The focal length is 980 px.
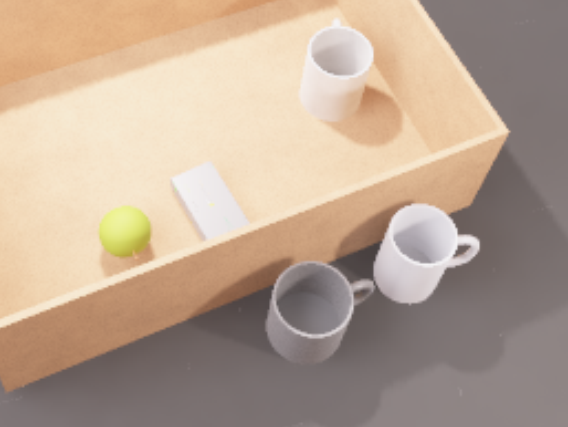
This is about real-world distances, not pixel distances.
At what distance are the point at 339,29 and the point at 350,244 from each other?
27.9 centimetres

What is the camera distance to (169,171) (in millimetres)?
1219

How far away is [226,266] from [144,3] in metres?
0.397

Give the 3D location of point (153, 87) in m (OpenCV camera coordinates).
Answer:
(-0.173, -0.167, 1.277)

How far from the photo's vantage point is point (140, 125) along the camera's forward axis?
49.12 inches

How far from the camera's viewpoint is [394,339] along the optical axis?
1.148 m

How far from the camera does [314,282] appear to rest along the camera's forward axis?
1132mm

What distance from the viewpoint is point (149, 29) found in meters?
1.294

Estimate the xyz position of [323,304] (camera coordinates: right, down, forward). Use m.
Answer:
(0.046, 0.105, 1.155)

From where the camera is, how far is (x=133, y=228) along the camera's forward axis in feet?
3.653

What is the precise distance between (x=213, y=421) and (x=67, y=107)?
0.448 m

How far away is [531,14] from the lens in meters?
1.406

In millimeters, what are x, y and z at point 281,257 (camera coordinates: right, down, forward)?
(-3, 49, 1104)

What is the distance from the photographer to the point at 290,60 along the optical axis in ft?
4.330

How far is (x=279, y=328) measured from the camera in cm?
107.4
